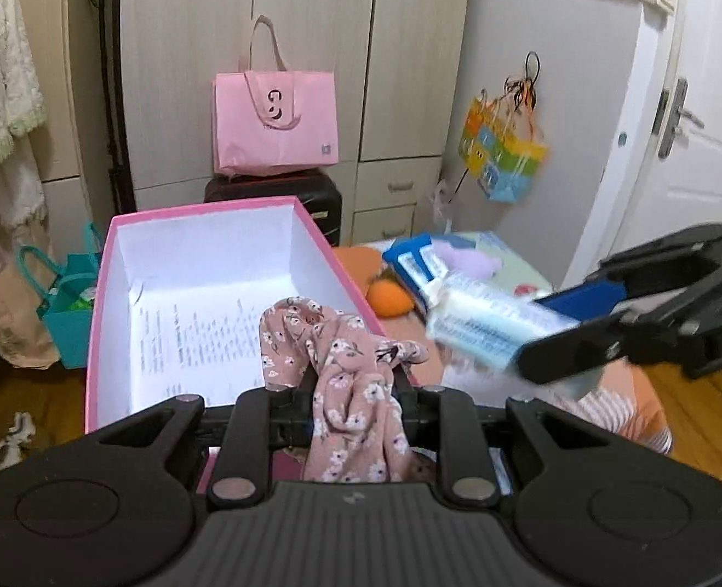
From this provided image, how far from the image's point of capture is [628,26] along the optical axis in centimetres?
62.1

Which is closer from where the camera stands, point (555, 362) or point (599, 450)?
point (599, 450)

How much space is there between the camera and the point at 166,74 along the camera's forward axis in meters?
0.85

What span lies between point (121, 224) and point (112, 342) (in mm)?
144

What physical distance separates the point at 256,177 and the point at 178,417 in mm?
1035

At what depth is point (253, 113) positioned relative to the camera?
0.93m

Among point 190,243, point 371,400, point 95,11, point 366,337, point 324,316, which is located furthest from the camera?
point 95,11

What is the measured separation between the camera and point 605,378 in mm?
418

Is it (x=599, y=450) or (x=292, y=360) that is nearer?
(x=599, y=450)

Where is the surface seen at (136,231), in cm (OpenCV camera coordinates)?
(-23.6, -6.4, 38.1)

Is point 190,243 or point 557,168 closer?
point 190,243

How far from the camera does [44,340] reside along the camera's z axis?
848mm

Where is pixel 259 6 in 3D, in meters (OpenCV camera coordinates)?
(-0.258, -0.737, 0.844)

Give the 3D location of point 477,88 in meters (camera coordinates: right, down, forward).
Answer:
(0.388, -0.666, 1.183)

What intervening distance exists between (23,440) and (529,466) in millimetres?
1276

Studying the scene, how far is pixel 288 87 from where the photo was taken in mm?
948

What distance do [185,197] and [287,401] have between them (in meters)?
1.13

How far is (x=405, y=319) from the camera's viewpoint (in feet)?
1.54

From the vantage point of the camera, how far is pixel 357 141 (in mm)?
1231

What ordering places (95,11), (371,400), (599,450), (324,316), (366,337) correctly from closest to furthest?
(599,450) → (371,400) → (366,337) → (324,316) → (95,11)

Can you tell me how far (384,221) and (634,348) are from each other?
1.39 m

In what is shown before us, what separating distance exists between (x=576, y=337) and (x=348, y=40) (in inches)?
44.99

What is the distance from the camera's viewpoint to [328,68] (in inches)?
40.77
